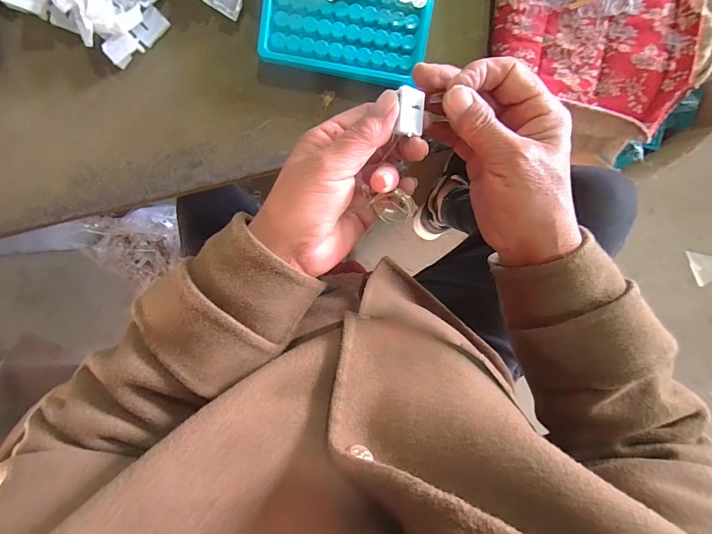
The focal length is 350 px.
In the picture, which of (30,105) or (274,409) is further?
(30,105)

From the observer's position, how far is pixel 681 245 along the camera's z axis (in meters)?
1.06

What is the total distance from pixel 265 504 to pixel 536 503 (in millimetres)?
128

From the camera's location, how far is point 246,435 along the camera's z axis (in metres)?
0.20

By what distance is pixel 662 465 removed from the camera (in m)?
0.22

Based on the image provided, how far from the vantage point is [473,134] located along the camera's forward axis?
0.707 ft

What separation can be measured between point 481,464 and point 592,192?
342 mm

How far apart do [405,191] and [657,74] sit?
9.46 inches

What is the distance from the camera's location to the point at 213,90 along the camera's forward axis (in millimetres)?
293

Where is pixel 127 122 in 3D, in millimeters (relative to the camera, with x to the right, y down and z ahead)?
(-190, -120, 293)

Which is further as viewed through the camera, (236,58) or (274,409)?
(236,58)

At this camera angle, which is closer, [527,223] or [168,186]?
[527,223]

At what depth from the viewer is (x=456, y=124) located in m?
0.22

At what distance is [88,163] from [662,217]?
1.34m

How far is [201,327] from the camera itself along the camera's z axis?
21.6 cm

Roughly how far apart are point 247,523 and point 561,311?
22.1cm

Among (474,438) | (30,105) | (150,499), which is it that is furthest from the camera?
(30,105)

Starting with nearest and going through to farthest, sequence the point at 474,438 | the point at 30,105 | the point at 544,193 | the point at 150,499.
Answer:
the point at 150,499
the point at 474,438
the point at 544,193
the point at 30,105

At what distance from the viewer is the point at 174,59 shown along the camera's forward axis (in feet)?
0.95

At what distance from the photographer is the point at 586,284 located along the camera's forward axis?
22.3 cm

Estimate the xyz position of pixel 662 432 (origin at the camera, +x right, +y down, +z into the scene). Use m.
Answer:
(0.211, 0.114, 0.243)

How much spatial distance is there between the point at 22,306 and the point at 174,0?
1.07 meters

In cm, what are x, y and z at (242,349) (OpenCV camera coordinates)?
(-7.4, 5.4, 22.9)
